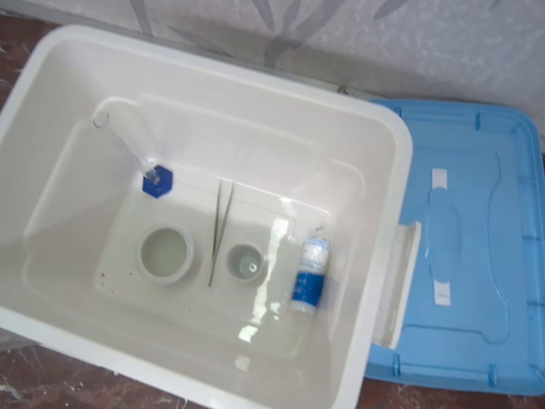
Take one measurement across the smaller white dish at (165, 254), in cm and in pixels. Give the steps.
Physical span: about 6.6 cm
Edges: (137, 254), (193, 254)
Span in the image = 193 - 137 = 56 px
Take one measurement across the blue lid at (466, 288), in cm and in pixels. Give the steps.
Physical span: about 34.1 cm
Edges: (462, 390), (474, 104)
Span in the image = sqrt((474 - 462)^2 + (390 - 104)^2) = 286 px
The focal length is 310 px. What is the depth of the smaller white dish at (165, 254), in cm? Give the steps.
Distance from the camera = focal length * physical span / span in the image = 310 * 6.6 / 56 = 36.5 cm
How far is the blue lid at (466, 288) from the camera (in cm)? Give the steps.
Distance from the camera = focal length * physical span / span in the image = 310 * 34.1 / 286 = 37.0 cm
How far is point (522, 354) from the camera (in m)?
0.363
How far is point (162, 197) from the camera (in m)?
0.420
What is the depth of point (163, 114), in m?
0.336
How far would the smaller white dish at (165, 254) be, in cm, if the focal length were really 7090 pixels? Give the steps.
Distance from the camera = focal length * physical span / span in the image = 7090 * 6.6 / 56 = 835.6 cm
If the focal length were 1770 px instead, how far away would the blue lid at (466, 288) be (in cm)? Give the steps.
Distance from the camera = focal length * physical span / span in the image = 1770 * 34.1 / 286 = 211.0 cm
